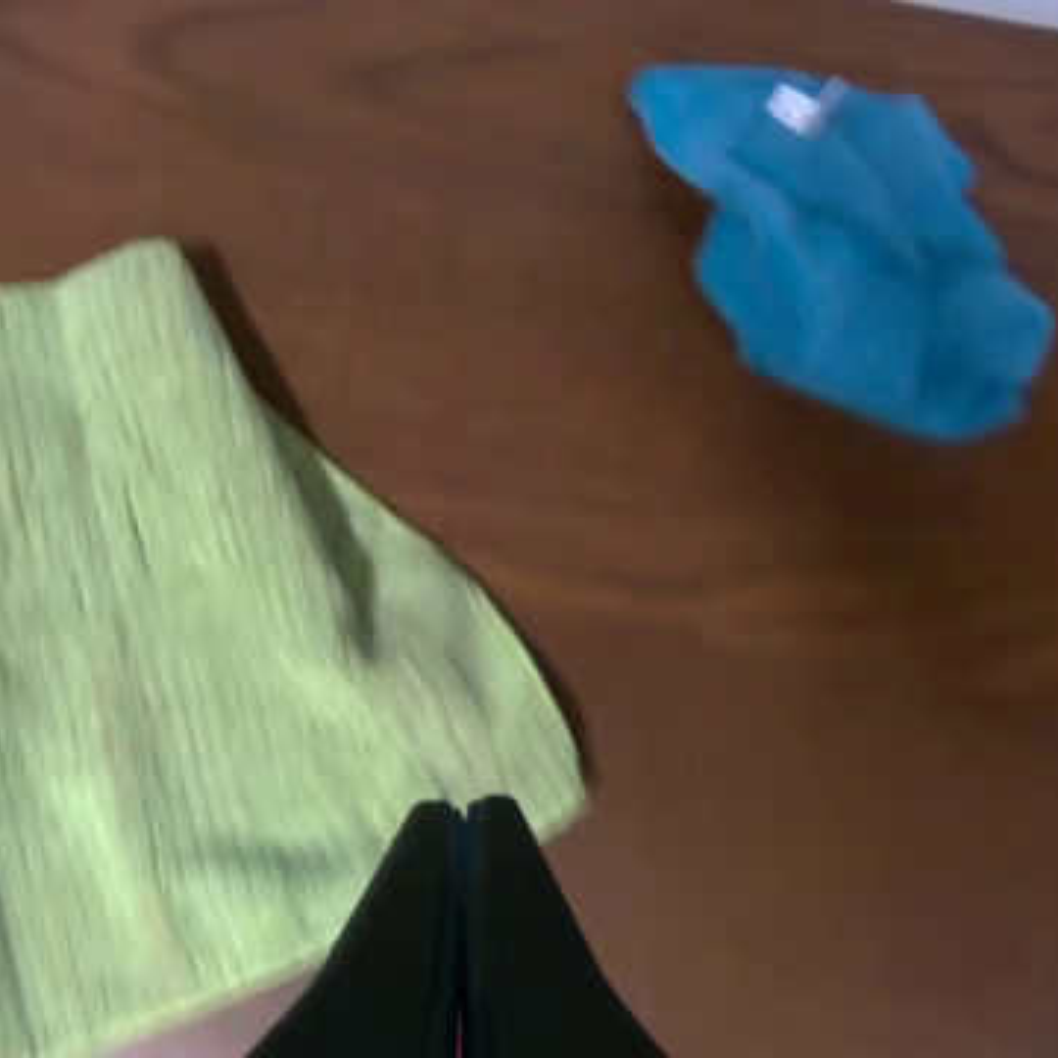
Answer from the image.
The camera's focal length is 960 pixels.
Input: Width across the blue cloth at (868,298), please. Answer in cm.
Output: 12.9 cm
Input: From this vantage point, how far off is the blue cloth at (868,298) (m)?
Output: 0.403 m
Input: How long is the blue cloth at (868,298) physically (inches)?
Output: 7.8 in
